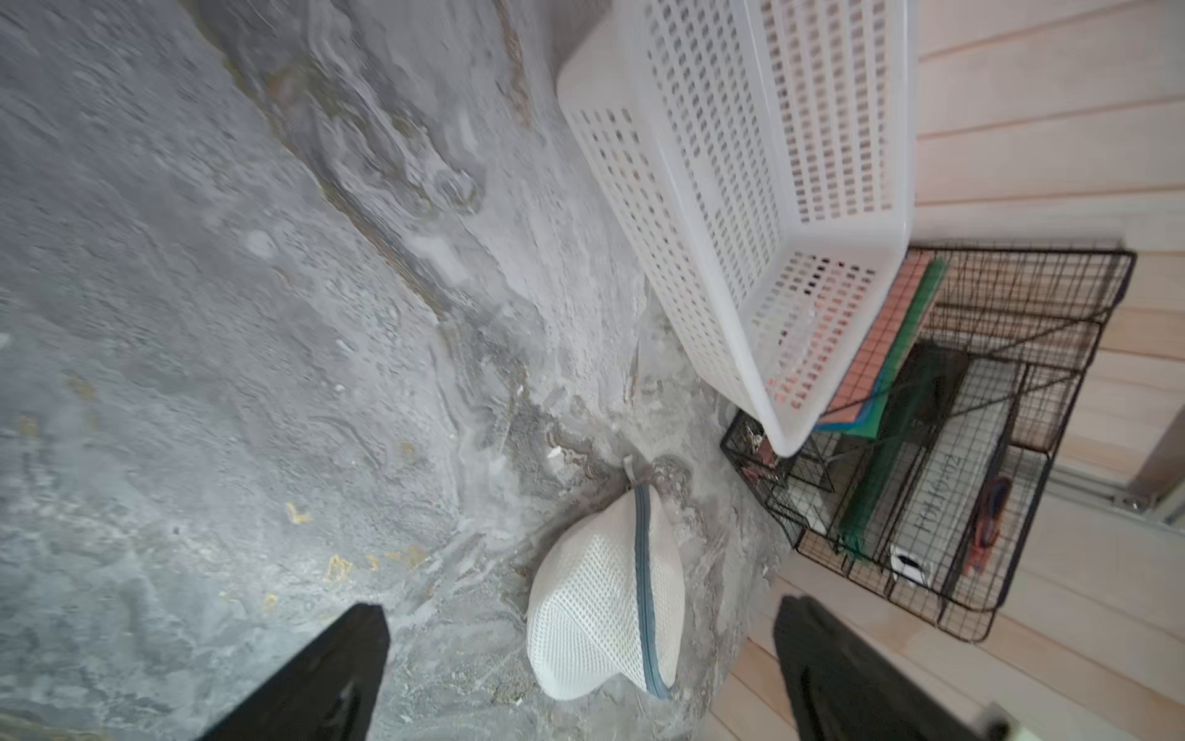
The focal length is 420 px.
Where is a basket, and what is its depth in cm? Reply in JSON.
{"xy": [1026, 302], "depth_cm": 44.6}
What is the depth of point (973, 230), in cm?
42.9
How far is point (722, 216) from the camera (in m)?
0.366
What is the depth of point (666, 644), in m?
0.345
